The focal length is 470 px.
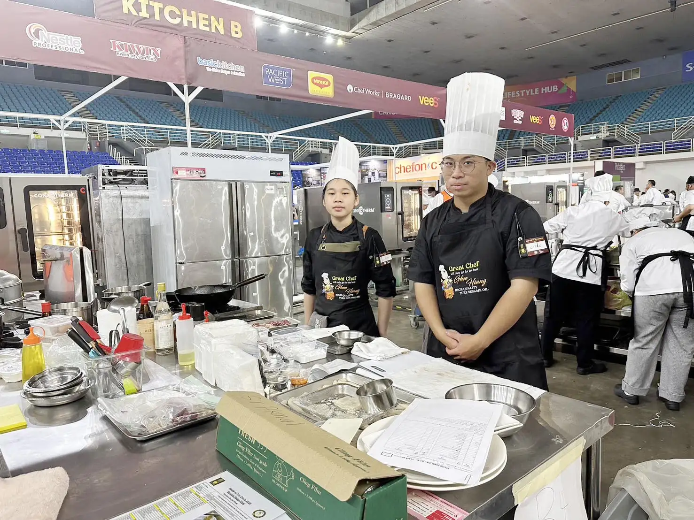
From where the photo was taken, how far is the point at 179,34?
372cm

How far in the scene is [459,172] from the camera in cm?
208

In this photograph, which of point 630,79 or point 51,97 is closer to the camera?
point 51,97

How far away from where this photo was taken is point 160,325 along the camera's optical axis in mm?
2043

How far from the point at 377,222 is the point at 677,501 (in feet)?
20.8

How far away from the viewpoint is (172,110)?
760 inches

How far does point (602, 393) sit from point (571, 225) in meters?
1.57

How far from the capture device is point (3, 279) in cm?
279

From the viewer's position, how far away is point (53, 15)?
291cm

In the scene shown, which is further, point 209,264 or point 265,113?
point 265,113

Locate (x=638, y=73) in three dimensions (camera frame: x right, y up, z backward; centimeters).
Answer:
(1189, 761, -1911)

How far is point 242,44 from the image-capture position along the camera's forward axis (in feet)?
14.8

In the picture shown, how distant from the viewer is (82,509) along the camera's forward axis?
974 mm

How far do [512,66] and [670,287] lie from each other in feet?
51.4

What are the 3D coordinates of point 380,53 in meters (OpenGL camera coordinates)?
(1.08, 6.60, -15.00)

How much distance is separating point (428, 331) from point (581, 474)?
107 cm

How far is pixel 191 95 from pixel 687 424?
15.8 feet

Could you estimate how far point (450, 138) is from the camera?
7.35 feet

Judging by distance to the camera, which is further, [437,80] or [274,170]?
[437,80]

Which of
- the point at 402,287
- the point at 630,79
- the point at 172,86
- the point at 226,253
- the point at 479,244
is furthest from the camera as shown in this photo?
the point at 630,79

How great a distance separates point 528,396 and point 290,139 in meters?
20.2

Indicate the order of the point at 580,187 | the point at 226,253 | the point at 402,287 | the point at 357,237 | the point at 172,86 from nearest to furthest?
the point at 357,237, the point at 172,86, the point at 226,253, the point at 402,287, the point at 580,187

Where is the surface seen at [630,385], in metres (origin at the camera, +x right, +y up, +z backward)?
(2.23, -0.99, -3.70)
